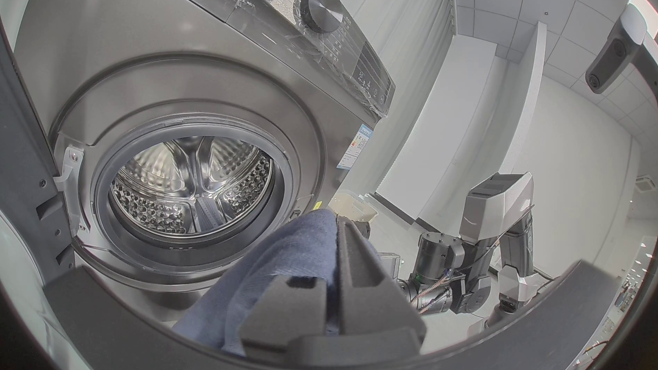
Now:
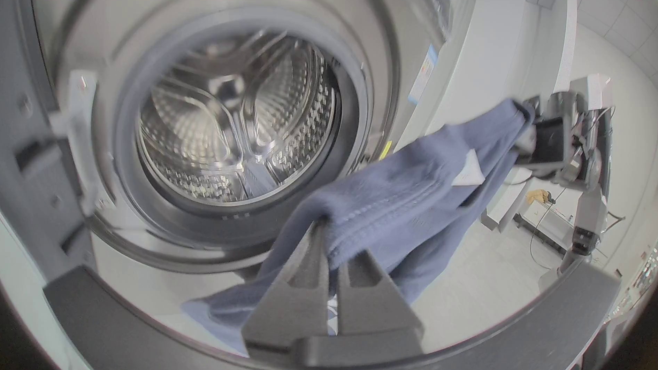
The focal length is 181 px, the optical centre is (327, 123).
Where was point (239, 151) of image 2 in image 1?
[192, 184]
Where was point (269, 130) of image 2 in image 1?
[221, 170]
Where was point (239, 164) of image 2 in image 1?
[192, 197]
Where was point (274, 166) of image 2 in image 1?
[224, 201]
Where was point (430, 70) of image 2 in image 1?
[363, 143]
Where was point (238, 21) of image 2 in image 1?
[181, 133]
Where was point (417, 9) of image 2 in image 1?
[345, 101]
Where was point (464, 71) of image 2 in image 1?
[427, 120]
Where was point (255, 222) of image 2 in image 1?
[196, 255]
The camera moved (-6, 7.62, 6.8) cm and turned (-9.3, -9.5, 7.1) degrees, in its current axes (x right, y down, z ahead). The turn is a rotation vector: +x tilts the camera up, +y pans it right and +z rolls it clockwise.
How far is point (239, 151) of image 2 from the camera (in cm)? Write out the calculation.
In image 1: (192, 184)
Lens distortion: too large to triangulate
Estimated depth ≈ 49.1 cm
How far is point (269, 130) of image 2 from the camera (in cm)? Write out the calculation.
In image 1: (221, 170)
Lens distortion: too large to triangulate
Estimated depth ≈ 53.8 cm
